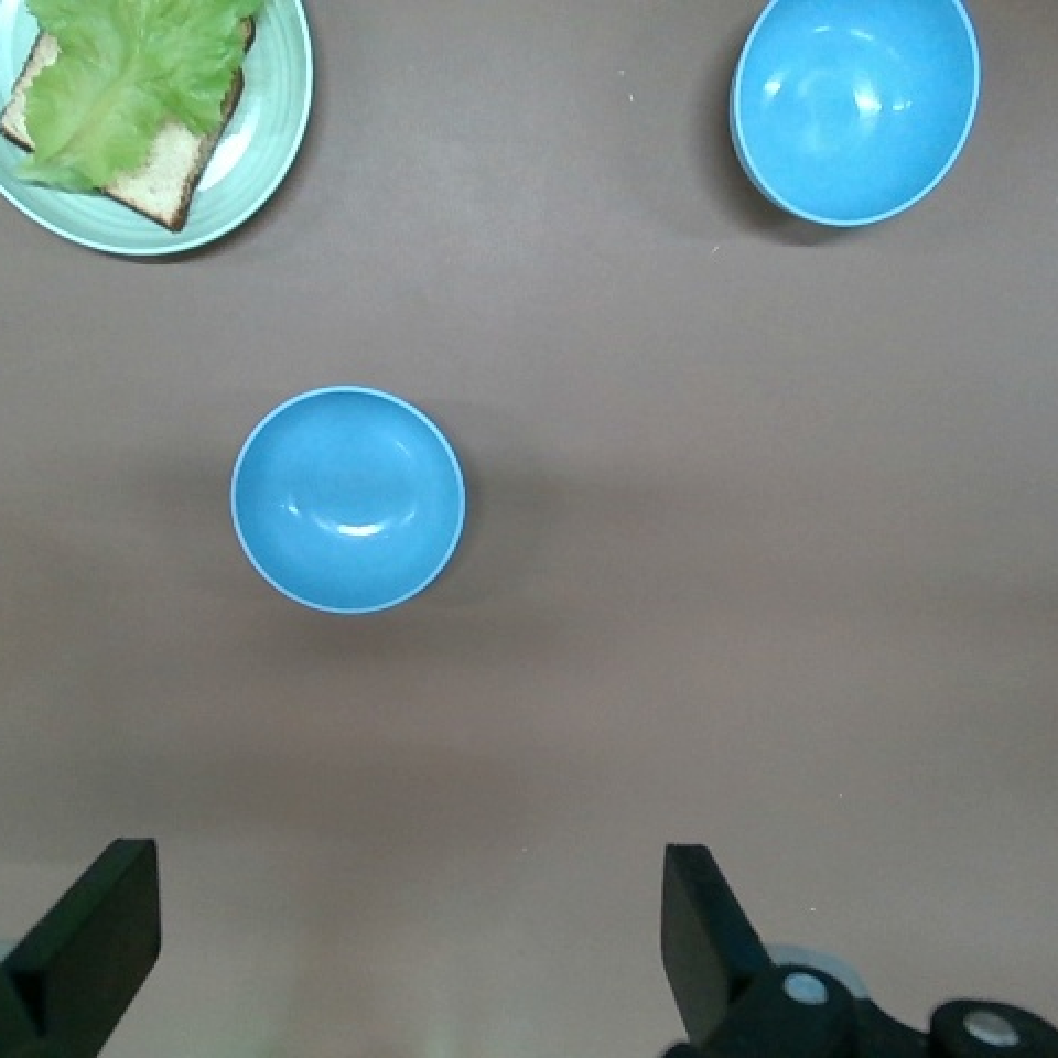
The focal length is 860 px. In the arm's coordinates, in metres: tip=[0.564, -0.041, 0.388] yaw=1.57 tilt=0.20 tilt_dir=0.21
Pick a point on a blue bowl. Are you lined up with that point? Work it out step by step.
Blue bowl: at (347, 483)
Where the gripper would land: (425, 465)
Gap right in the picture ≈ -0.049 m
Gap up in the picture ≈ -0.012 m
Picture right, in the arm's axes = (cos(yaw), sin(yaw)) = (cos(1.57), sin(1.57)) = (0.001, 1.000)
Picture up, in the arm's axes = (-sin(yaw), cos(yaw)) = (-1.000, 0.001)
Move = gap right × picture right + gap up × picture up = -0.049 × (0.001, 1.000) + (-0.012) × (-1.000, 0.001) = (0.012, -0.049) m
New position = tip + move = (0.564, -0.041) + (0.012, -0.049) = (0.576, -0.090) m
Distance to move = √(0.012² + (-0.049)²) = 0.050 m
Lined up (within 0.02 m)? 0.050 ≥ 0.02, so no
